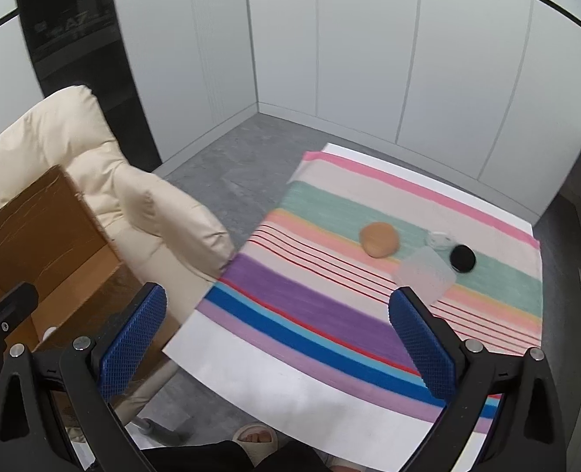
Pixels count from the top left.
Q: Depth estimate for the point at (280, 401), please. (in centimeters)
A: Close to 28.9 cm.
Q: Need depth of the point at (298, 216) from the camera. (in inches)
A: About 18.2 in.
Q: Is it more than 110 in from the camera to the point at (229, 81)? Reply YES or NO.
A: NO.
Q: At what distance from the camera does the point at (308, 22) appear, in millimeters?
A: Around 981 mm.
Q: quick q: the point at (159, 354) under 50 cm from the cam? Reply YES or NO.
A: YES.
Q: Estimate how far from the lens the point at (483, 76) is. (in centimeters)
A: It's roughly 72.7 cm from the lens.
